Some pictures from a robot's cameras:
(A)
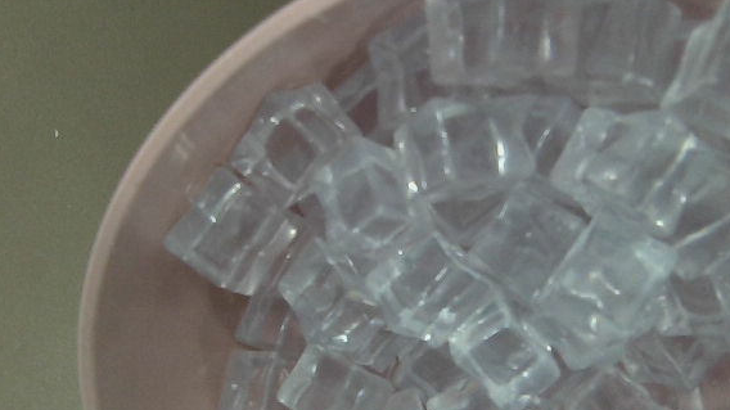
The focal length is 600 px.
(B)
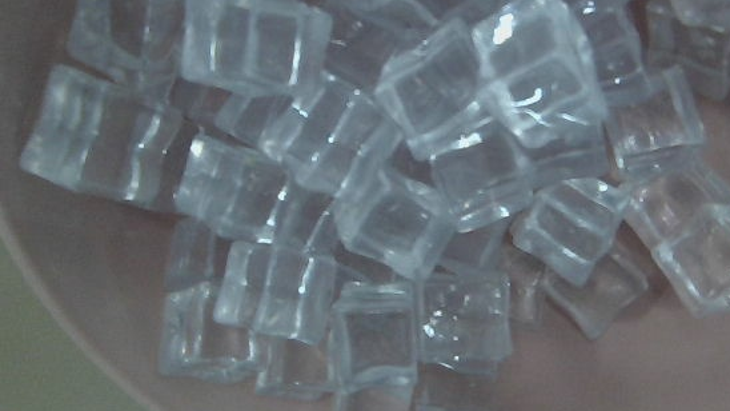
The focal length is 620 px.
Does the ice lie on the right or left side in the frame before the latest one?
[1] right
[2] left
2
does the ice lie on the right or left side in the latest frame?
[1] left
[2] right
2
